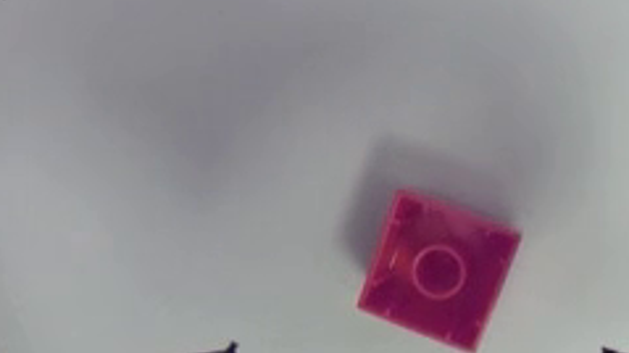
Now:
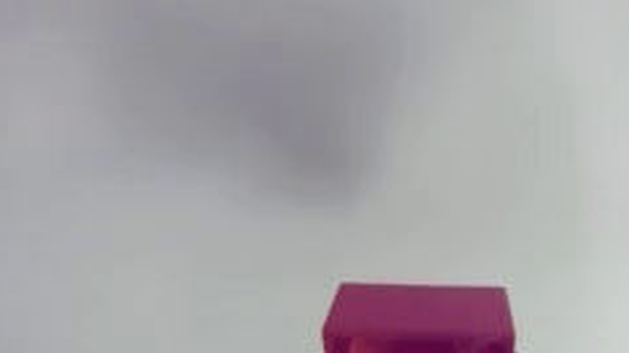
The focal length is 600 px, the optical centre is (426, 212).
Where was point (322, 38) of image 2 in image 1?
out of view
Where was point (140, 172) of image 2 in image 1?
[244, 26]
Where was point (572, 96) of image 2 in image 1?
out of view
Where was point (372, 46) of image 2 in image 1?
out of view
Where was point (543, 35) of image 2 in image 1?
out of view
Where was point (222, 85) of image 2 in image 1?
out of view
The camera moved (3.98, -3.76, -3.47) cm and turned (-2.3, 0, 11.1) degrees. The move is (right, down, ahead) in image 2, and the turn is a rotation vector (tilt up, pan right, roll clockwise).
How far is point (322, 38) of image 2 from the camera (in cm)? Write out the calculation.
Same point in image 1: out of view, so can't triangulate
Depth ≈ 18.8 cm
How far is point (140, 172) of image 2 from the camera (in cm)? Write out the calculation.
Same point in image 1: (244, 26)
Lens distortion: too large to triangulate
Depth ≈ 20.5 cm
